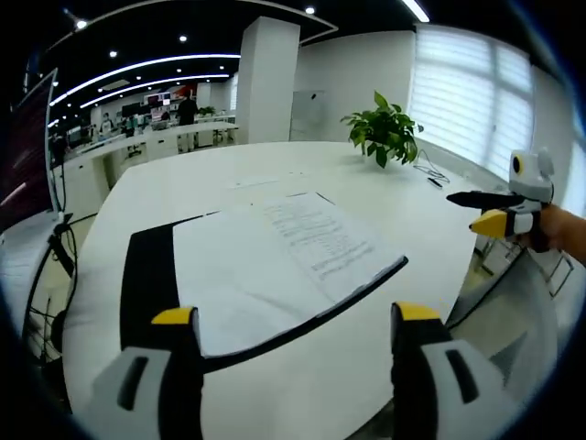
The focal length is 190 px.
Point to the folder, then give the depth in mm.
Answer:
[147,274], 238 mm

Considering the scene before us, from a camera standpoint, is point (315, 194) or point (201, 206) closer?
point (201, 206)

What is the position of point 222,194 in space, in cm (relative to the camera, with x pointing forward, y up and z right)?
(48.7, 6.7, -19.6)

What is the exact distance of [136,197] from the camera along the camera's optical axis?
44.7cm

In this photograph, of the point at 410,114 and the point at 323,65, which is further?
the point at 323,65

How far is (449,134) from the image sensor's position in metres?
1.550

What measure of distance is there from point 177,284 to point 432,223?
0.624 meters

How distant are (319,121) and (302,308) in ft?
11.186

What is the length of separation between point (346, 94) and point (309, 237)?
3.115 meters

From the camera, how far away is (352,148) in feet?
4.082

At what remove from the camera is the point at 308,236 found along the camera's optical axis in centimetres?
35.2

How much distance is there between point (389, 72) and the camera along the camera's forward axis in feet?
6.061

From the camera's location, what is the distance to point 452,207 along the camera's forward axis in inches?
23.23

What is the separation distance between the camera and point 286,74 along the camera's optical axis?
92.27 inches

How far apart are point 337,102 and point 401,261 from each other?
320.2 centimetres

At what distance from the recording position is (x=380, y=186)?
65.4cm

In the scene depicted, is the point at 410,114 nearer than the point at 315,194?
No

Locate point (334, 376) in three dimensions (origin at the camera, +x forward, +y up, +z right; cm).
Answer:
(15.6, -17.1, 4.3)
